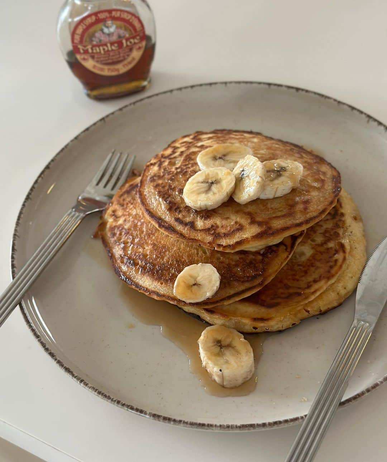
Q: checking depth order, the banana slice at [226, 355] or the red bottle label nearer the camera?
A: The banana slice is closer to the camera.
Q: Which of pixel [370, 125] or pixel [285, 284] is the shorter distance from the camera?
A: Pixel [285, 284] is closest.
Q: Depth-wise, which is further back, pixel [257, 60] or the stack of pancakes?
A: Pixel [257, 60] is farther.
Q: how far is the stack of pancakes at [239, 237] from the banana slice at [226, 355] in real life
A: About 7 cm apart.
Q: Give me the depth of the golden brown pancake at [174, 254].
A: Depth: 42 cm.
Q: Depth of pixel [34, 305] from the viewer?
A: Pixel [34, 305] sits about 43 cm away.
